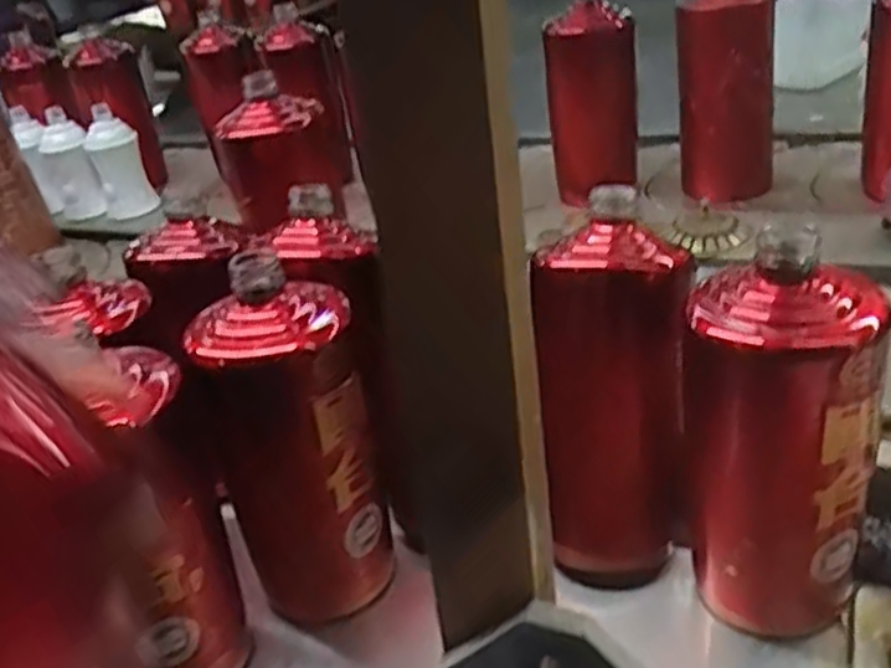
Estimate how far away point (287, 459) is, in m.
0.43
